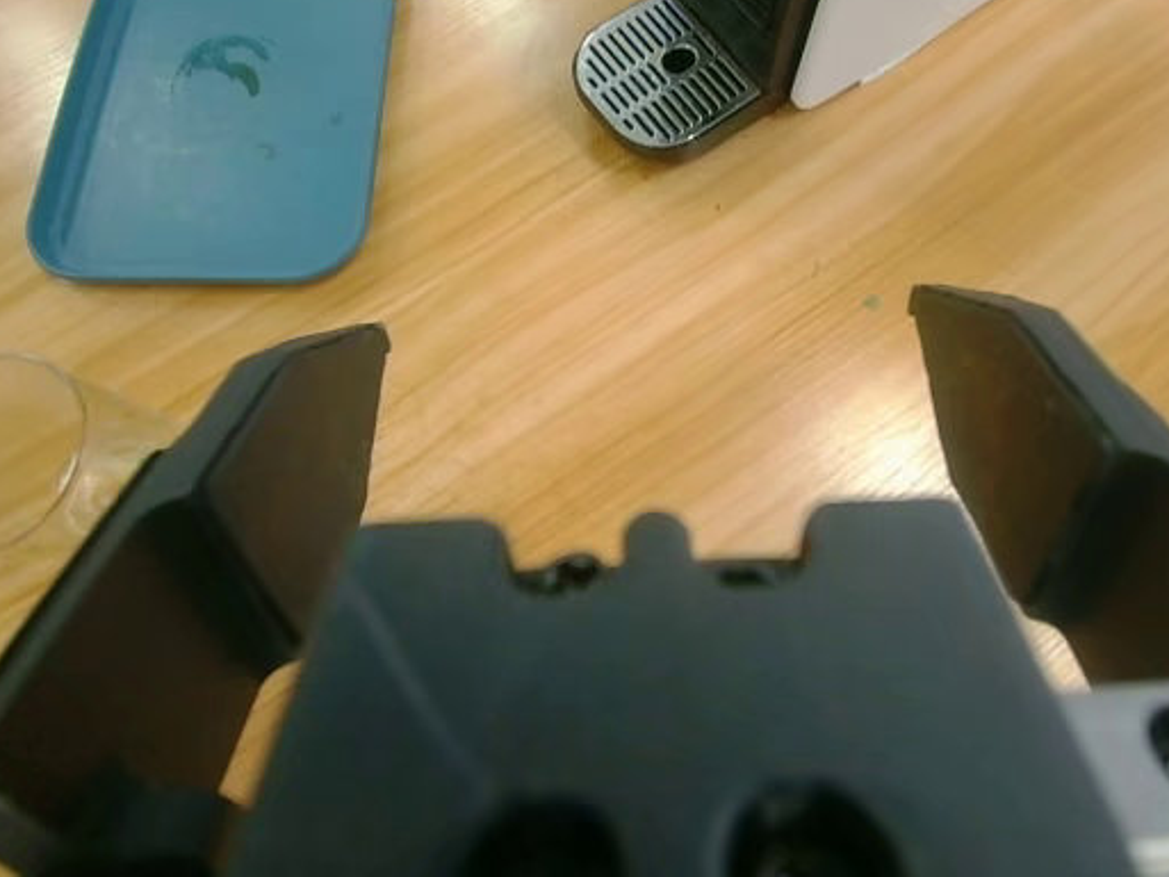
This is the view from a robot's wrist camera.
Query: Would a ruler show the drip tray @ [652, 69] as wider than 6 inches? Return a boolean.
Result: false
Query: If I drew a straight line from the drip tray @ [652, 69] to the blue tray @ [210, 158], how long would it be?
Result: ~9.4 inches
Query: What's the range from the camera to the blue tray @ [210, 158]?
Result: ~14.1 inches
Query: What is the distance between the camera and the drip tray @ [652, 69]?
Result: ~13.7 inches
